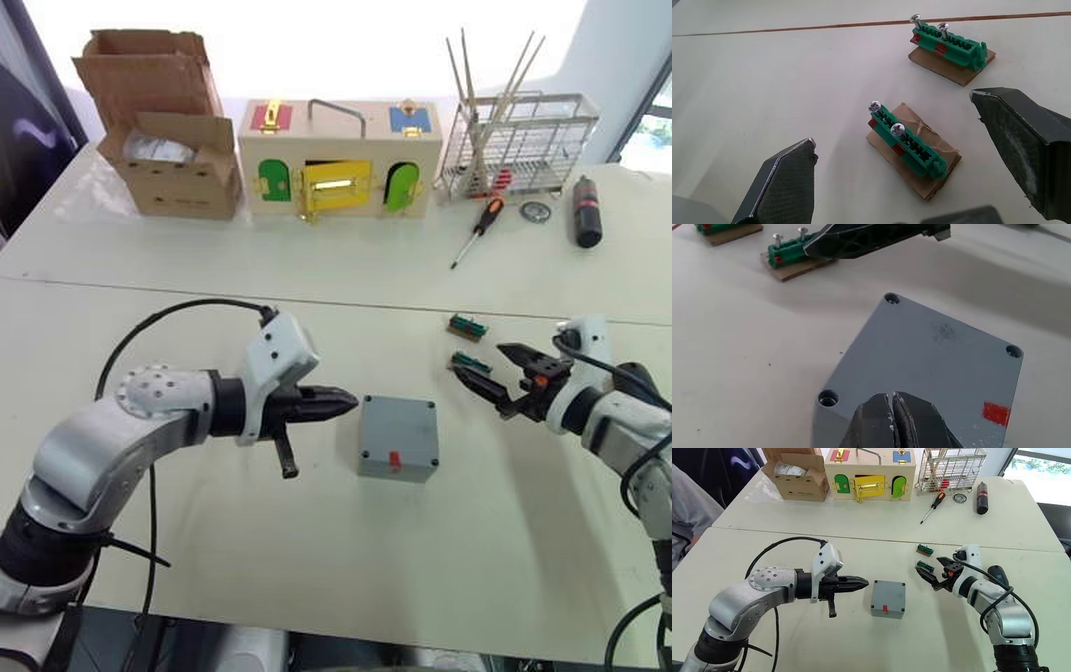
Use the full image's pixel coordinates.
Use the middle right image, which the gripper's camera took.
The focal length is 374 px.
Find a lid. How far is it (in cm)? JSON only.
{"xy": [931, 362], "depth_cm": 15.8}
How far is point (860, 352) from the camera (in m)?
0.153
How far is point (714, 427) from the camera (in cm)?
18.7
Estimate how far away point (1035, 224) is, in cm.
34.8
